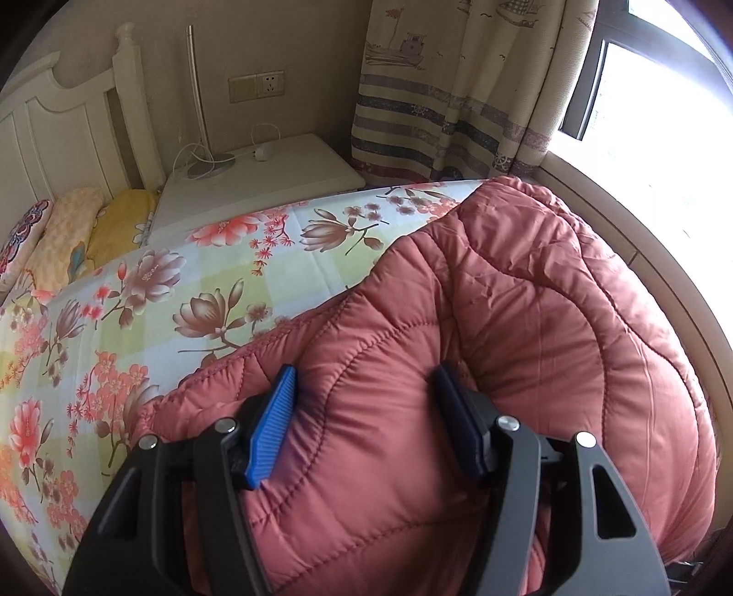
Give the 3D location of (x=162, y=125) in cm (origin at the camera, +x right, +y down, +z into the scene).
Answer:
(-59.1, -52.1, 54.0)

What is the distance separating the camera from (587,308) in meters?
0.09

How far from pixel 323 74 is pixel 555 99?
70.5 centimetres

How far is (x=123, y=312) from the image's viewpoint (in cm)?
18.7

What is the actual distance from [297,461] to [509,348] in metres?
0.09

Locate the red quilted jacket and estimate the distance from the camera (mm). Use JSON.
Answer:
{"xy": [481, 321], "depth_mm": 107}

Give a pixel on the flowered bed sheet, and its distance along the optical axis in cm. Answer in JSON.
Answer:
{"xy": [138, 298], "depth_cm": 19.7}

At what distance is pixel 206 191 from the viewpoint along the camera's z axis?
56.3 cm

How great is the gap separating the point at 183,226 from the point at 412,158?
1.820ft

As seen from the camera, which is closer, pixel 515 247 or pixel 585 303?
pixel 585 303

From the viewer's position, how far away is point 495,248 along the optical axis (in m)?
0.12

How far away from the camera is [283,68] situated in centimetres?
59.5

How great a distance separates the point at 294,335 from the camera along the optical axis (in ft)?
0.40

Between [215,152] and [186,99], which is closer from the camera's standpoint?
[186,99]

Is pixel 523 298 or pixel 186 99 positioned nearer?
pixel 523 298

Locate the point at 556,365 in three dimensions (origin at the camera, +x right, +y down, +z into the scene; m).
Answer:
(0.071, 0.023, 0.085)

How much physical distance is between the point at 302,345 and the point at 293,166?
649 mm

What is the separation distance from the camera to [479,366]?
0.11m

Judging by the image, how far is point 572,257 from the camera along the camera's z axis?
0.11m
